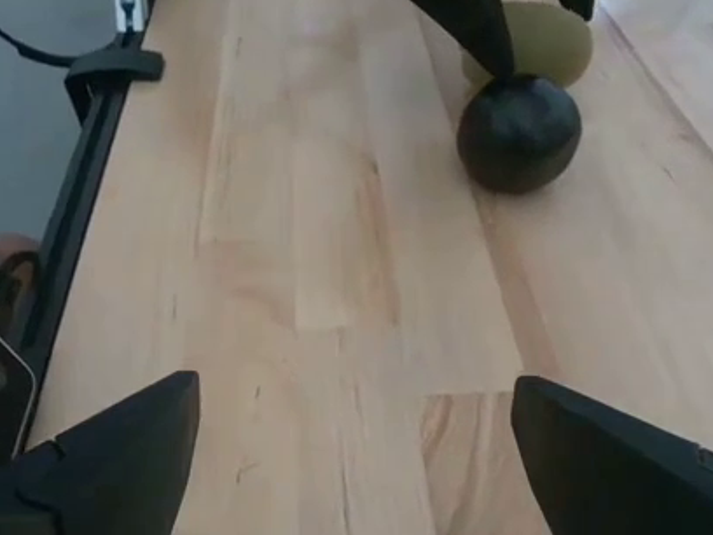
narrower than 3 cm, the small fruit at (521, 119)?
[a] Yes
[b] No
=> b
